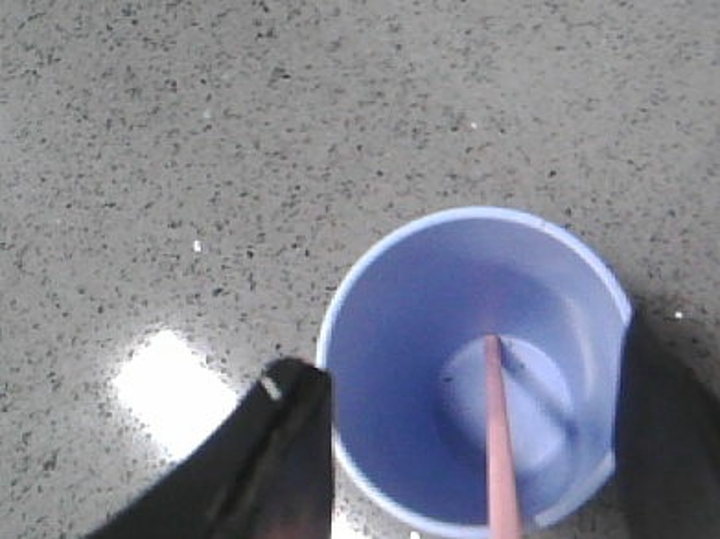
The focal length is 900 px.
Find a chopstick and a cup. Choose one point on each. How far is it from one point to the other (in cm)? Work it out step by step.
Chopstick: at (498, 470), depth ≈ 21.4 cm
Cup: at (404, 414), depth ≈ 27.2 cm
Offset in the image plane ≈ 2.5 cm
Depth offset = 27.2 − 21.4 = 5.8 cm
Distance = √(offset in the image plane² + depth offset²) = √(2.5² + 5.8²) = 6.3 cm
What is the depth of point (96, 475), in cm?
32.0
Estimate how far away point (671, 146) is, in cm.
34.3
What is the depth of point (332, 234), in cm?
34.3
